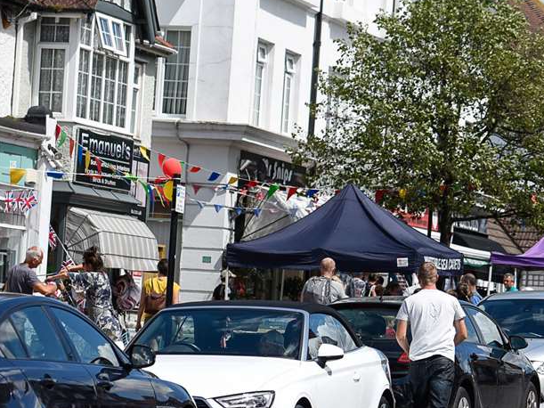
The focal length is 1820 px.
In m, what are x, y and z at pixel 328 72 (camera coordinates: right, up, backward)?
(1.16, 2.67, -37.14)

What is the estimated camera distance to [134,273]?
35.5m

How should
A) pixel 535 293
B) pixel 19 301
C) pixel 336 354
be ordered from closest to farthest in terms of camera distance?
pixel 19 301 < pixel 336 354 < pixel 535 293

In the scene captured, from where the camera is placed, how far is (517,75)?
35.0 metres

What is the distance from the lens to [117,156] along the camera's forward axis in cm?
3435

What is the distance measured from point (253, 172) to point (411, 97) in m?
6.41

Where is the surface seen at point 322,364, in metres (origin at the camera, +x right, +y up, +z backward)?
(0.41, -1.31, -14.94)

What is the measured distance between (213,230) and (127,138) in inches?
227

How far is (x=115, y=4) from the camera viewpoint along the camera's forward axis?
1329 inches

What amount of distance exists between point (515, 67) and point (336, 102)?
15.1 feet

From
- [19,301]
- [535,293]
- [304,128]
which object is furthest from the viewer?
[304,128]

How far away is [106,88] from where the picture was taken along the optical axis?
3374cm

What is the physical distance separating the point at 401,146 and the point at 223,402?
2130 centimetres

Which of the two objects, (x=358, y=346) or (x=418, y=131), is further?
(x=418, y=131)

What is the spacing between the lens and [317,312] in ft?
51.7

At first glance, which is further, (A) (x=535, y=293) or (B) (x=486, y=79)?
(B) (x=486, y=79)

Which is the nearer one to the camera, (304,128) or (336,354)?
(336,354)

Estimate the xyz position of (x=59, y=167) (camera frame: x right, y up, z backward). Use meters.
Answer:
(-3.75, 0.63, -32.01)

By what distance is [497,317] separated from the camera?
2279 cm

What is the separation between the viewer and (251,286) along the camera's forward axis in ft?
132

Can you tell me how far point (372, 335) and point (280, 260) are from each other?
732cm

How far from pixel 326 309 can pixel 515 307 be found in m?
7.40

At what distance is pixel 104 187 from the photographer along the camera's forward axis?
3397 cm
